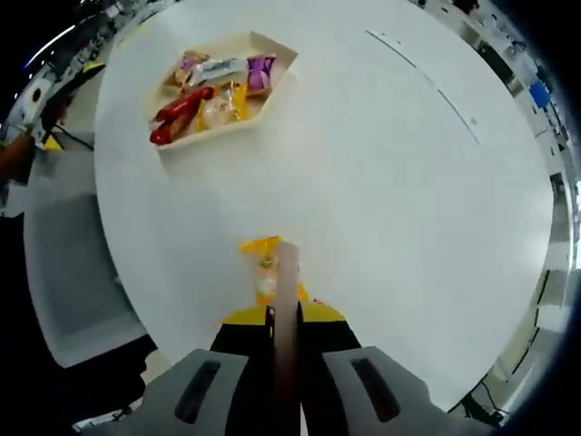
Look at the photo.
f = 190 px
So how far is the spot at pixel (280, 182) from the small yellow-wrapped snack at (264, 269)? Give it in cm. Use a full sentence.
The small yellow-wrapped snack at (264, 269) lies at a distance from the spot at pixel (280, 182) of about 8.6cm.
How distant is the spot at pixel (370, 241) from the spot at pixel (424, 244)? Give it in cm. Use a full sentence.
As the crow flies, the spot at pixel (424, 244) to the spot at pixel (370, 241) is 6.9cm.
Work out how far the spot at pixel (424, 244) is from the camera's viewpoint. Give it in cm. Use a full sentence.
The distance from the camera to the spot at pixel (424, 244) is 17.2cm.
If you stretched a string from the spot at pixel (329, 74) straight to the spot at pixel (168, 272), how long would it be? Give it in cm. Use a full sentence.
The distance of the spot at pixel (329, 74) from the spot at pixel (168, 272) is about 32.1cm.
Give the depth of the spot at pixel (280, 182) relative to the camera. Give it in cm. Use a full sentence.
The range from the camera to the spot at pixel (280, 182) is 18.8cm.
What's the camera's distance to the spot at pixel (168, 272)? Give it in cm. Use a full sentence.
The camera sees the spot at pixel (168, 272) at a depth of 18.6cm.
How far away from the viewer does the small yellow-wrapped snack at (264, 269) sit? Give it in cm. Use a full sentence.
The small yellow-wrapped snack at (264, 269) has a depth from the camera of 17.6cm.
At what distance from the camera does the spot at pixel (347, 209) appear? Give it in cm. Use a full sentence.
The range from the camera to the spot at pixel (347, 209) is 18.2cm.
